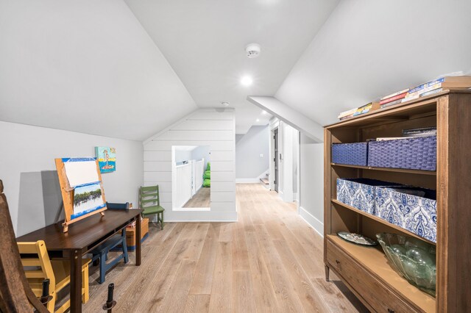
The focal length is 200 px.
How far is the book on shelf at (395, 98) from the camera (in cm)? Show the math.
Edges: (379, 103), (406, 94)
Physical size ≈ 19.2 cm
Size in the image = sqrt((406 - 379)^2 + (103 - 94)^2) = 28 px
Distance = focal length * physical size / size in the image = 200 * 19.2 / 28 = 137.1 cm
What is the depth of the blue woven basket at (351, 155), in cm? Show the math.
Edges: (331, 153), (367, 153)
Physical size ≈ 33.3 cm
Size in the image = 367 - 331 = 36 px
Distance = focal length * physical size / size in the image = 200 * 33.3 / 36 = 185.0 cm
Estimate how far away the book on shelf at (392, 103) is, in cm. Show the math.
Edges: (380, 107), (401, 100)
Physical size ≈ 15.5 cm
Size in the image = sqrt((401 - 380)^2 + (107 - 100)^2) = 22 px
Distance = focal length * physical size / size in the image = 200 * 15.5 / 22 = 140.9 cm
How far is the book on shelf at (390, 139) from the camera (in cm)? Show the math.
Edges: (375, 139), (408, 138)
Physical size ≈ 24.0 cm
Size in the image = sqrt((408 - 375)^2 + (139 - 138)^2) = 33 px
Distance = focal length * physical size / size in the image = 200 * 24.0 / 33 = 145.5 cm
